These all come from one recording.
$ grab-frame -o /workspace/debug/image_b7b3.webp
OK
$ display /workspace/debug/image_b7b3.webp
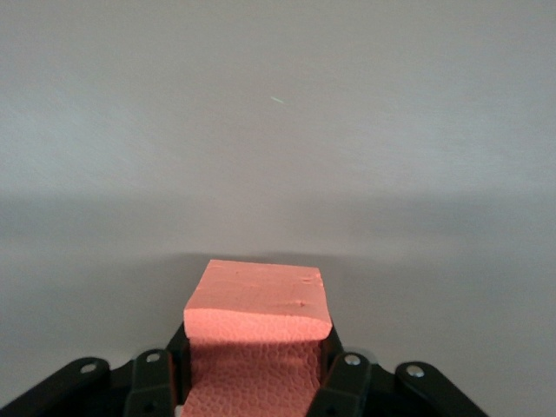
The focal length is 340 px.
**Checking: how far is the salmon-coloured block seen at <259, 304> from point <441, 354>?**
19.8 cm

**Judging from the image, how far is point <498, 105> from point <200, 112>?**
21.3 cm

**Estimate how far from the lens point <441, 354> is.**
26.0 cm

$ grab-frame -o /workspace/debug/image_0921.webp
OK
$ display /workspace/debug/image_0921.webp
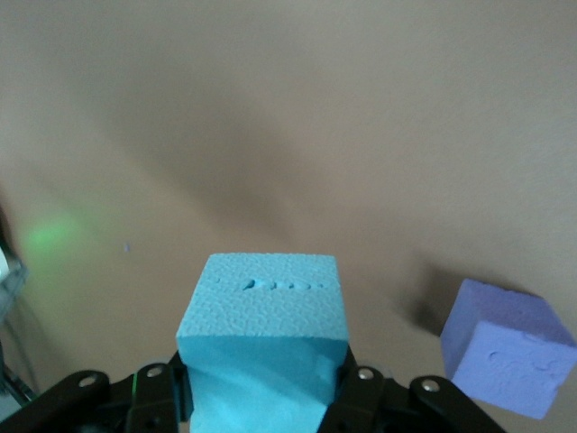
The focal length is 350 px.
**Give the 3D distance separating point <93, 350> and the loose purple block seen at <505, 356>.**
44.2 cm

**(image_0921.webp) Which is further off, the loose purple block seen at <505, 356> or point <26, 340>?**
Point <26, 340>

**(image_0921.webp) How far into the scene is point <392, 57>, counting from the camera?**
23.6 cm

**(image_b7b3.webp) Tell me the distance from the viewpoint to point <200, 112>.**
22.8 cm

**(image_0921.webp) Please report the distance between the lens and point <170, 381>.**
11.1 cm

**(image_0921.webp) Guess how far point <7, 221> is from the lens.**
40.4 cm

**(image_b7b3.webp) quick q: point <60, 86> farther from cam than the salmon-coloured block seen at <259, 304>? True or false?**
True

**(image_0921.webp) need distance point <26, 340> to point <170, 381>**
49.2 cm

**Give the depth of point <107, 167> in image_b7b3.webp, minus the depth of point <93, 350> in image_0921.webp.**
-20.3 cm

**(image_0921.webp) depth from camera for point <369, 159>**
26.2 cm

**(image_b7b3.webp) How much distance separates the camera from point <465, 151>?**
24.3 cm

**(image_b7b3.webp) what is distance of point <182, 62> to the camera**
22.4 cm

